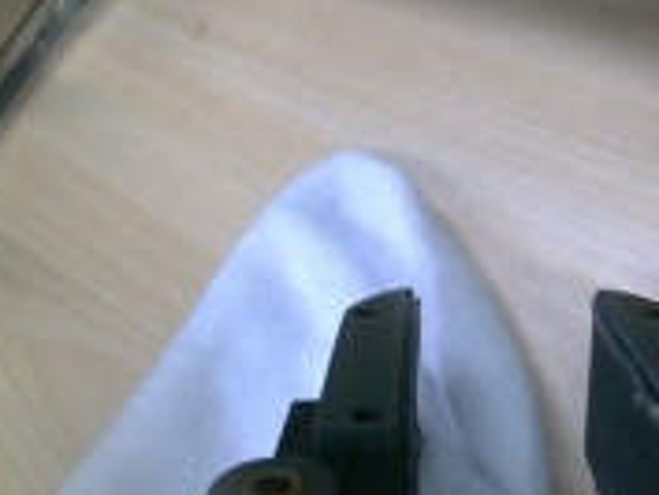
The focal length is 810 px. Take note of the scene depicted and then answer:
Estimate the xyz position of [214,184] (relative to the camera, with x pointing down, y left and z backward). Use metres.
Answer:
(-0.013, 0.023, -0.174)

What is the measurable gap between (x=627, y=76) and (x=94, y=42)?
0.144 m

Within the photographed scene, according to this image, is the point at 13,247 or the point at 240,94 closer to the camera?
the point at 240,94

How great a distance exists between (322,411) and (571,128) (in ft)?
0.261

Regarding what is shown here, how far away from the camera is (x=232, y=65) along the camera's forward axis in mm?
188

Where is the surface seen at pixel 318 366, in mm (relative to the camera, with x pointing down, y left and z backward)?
(18, 1, -119)

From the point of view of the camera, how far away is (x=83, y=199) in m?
0.195

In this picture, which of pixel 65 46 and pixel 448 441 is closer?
pixel 448 441

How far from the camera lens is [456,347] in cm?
11.0

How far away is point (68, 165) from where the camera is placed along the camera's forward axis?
0.670ft

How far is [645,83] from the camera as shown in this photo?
0.128 m

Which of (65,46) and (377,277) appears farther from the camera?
(65,46)

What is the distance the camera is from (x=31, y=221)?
0.665 ft

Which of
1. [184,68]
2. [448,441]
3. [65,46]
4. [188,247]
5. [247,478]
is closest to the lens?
[247,478]

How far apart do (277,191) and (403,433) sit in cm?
9.7

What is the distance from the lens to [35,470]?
0.166m

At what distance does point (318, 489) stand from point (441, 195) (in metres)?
0.083

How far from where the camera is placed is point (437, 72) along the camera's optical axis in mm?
153

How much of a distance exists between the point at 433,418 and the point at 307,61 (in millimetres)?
98

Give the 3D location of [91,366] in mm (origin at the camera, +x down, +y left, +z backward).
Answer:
(25, 47, -170)

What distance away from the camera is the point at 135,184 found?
0.188 metres

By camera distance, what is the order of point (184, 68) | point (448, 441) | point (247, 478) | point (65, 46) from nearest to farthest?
1. point (247, 478)
2. point (448, 441)
3. point (184, 68)
4. point (65, 46)

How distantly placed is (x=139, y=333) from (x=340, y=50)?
7.0 centimetres
